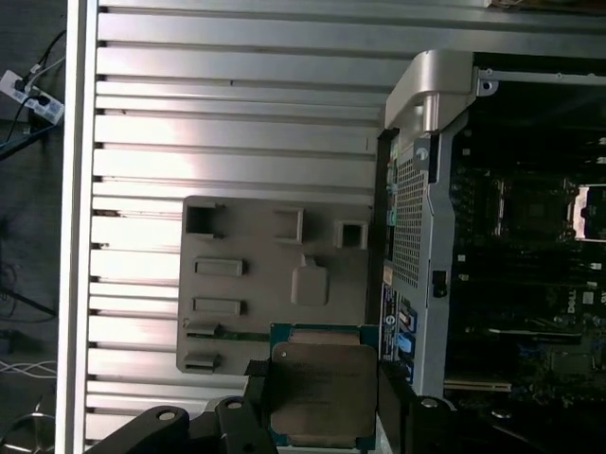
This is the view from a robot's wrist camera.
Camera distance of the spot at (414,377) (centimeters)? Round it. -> The spot at (414,377) is at a depth of 29 cm.
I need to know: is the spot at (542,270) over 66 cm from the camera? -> No
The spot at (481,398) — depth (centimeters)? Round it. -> Looking through the camera, the spot at (481,398) is about 41 cm away.
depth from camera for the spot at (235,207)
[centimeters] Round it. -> In camera coordinates, the spot at (235,207) has a depth of 43 cm.
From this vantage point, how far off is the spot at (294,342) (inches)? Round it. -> From where the picture was taken, the spot at (294,342) is about 6 in away.
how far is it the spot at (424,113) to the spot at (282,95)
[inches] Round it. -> Between the spot at (424,113) and the spot at (282,95), the distance is 8 in.
